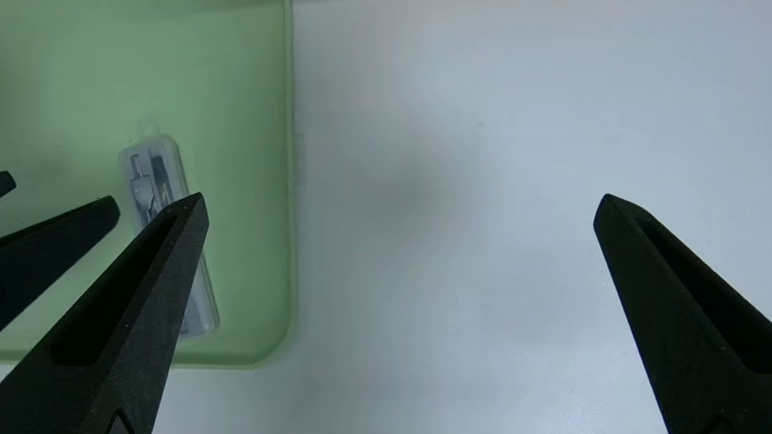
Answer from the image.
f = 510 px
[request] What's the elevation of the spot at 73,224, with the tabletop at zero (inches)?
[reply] approx. 4.7 inches
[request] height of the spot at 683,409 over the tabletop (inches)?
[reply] approx. 8.2 inches
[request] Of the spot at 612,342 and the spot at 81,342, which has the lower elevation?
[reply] the spot at 612,342
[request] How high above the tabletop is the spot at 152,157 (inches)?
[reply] approx. 0.6 inches
